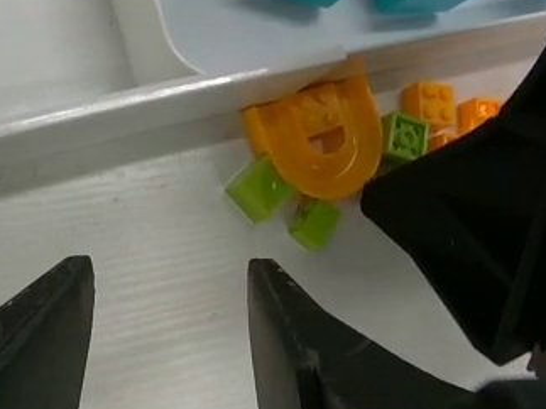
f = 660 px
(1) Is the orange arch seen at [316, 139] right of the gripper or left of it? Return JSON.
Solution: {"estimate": "right"}
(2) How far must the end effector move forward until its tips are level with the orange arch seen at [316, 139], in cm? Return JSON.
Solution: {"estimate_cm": 8.2}
